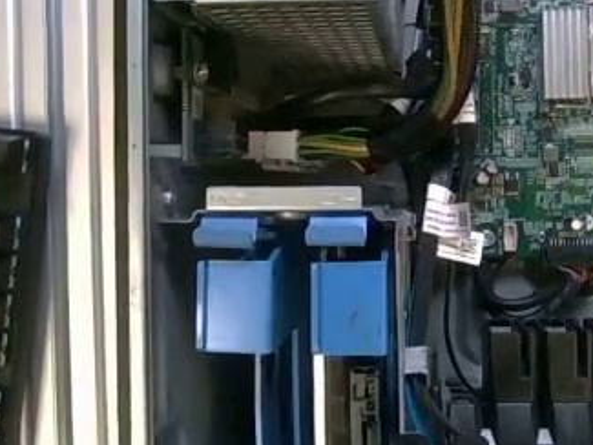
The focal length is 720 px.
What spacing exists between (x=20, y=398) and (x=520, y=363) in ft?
0.836

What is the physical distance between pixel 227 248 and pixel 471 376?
164mm

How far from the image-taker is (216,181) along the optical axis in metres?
0.238

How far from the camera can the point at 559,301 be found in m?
0.306

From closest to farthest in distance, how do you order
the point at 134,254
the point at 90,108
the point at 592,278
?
the point at 134,254, the point at 592,278, the point at 90,108

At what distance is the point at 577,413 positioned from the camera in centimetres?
24.9

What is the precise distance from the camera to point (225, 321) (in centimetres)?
20.7

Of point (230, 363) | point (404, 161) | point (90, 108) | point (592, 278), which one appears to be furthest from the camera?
point (90, 108)

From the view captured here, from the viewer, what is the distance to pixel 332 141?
0.264 m

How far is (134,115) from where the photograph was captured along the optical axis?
0.195 metres

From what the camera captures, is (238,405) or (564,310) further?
(564,310)

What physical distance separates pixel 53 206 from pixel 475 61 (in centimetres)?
23.7

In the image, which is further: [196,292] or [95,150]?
[95,150]

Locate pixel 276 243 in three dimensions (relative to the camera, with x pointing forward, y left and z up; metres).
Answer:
(0.213, 0.005, -0.006)

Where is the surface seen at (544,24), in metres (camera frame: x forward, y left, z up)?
(0.305, -0.110, 0.088)

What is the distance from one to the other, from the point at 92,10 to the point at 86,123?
5.9 cm

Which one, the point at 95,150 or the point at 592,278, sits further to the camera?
the point at 95,150

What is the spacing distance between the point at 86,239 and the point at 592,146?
0.838ft

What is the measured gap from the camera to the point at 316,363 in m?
0.207

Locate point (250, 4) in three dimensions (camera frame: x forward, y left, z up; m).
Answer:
(0.197, 0.012, 0.060)

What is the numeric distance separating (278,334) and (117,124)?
0.243 feet

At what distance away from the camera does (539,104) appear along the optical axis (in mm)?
316

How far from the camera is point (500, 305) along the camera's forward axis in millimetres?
313
